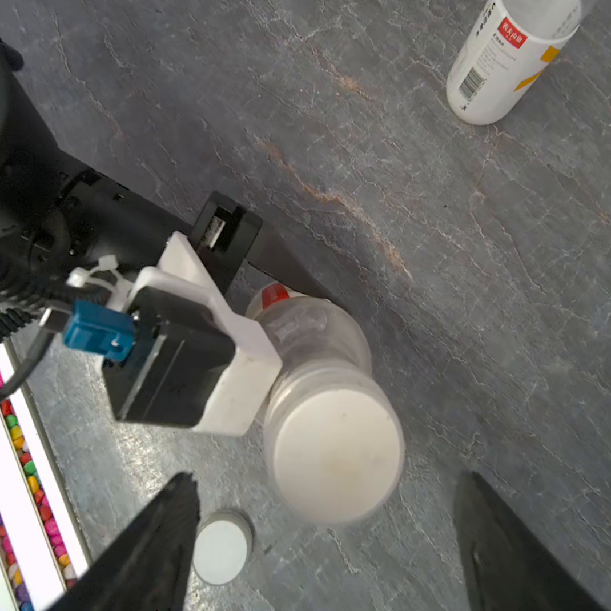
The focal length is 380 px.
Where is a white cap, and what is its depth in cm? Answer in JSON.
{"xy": [332, 433], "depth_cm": 11.4}
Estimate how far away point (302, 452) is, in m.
0.114
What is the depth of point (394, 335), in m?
0.319
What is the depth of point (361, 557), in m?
0.280
